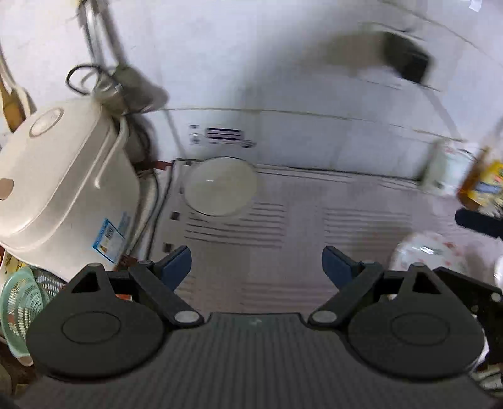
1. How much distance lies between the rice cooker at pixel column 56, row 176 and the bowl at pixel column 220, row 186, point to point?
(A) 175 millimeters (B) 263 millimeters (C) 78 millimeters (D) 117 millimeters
(B)
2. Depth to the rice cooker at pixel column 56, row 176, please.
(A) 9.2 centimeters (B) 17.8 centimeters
(B)
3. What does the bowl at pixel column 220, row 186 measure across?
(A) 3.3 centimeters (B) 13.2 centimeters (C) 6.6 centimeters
(B)
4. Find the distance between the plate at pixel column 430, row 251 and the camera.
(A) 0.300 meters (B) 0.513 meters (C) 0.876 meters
(A)
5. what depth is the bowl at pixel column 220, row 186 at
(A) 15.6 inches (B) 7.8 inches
(A)
